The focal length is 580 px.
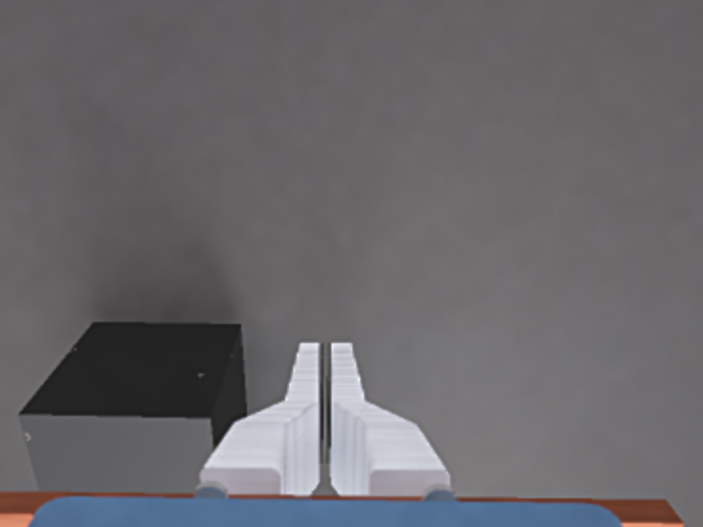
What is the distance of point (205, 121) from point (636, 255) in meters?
0.107

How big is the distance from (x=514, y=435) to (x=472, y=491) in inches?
0.92

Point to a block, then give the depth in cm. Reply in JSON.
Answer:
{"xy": [136, 407], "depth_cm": 11.6}

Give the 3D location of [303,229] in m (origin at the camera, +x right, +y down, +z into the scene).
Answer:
(-0.012, -0.008, 0.140)

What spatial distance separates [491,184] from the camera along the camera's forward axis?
0.448 ft

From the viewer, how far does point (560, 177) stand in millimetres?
136

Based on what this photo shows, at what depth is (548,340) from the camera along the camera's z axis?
153 millimetres

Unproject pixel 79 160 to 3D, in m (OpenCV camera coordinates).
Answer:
(-0.064, -0.024, 0.132)

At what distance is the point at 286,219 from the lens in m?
0.139

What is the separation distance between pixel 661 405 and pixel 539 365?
0.037 metres

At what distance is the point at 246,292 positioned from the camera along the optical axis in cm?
14.6

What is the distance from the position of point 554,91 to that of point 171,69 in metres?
0.083

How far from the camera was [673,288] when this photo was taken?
0.485 feet

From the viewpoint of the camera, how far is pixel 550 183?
137mm

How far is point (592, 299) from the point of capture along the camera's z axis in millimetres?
149
